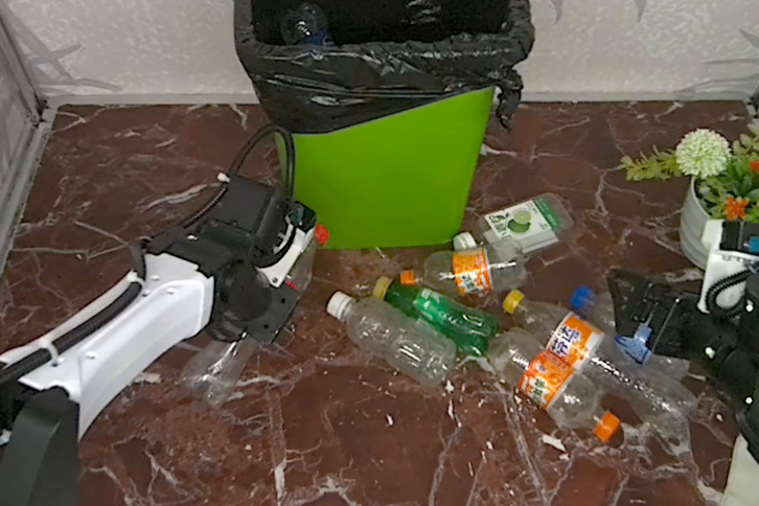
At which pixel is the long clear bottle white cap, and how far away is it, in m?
(380, 326), 0.924 m
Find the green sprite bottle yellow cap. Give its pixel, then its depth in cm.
(470, 328), 91.6 cm
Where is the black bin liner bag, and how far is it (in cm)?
(477, 32), 76.5 cm
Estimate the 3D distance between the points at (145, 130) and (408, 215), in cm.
46.0
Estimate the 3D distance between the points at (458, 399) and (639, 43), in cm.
64.4
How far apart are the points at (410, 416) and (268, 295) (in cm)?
24.1
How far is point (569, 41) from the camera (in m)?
1.21
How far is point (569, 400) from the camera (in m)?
0.92
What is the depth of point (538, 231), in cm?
103.6
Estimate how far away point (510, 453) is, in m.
0.88
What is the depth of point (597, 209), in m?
1.11
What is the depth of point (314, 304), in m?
1.00
